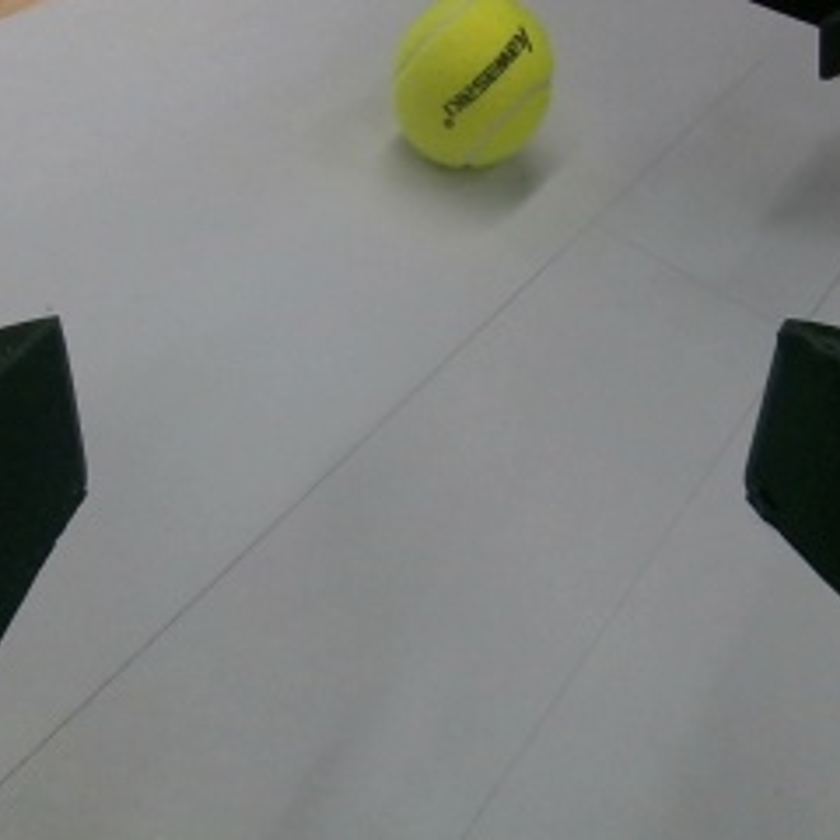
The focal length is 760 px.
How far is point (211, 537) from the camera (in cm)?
21.8
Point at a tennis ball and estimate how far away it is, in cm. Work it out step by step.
Position in the image: (474, 82)
Opposite edges: (397, 84), (547, 84)
Apparent span = 547 - 397 = 150 px
Actual span: about 5.9 cm
Distance = focal length * actual span / apparent span = 760 * 5.9 / 150 = 29.9 cm
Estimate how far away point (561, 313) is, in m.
0.288
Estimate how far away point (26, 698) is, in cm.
18.6
